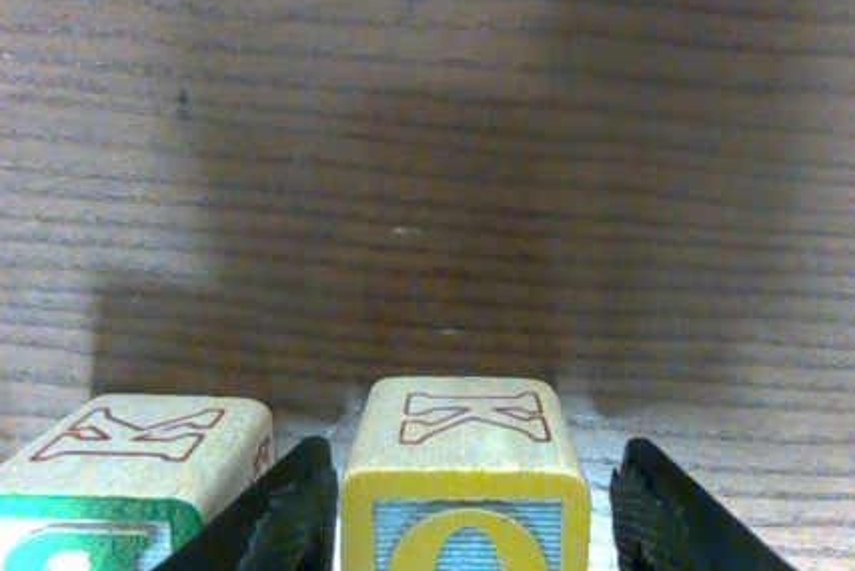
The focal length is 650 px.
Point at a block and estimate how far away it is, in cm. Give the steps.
Position in the image: (467, 489)
Edge pixels: (343, 492), (587, 492)
Apparent size = 587 − 343 = 244 px
True size ≈ 2.9 cm
Depth = focal length × true size ÷ apparent size = 650 × 2.9 ÷ 244 = 7.7 cm
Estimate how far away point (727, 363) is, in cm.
10.4
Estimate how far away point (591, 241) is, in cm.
10.1
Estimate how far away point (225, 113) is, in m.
0.096
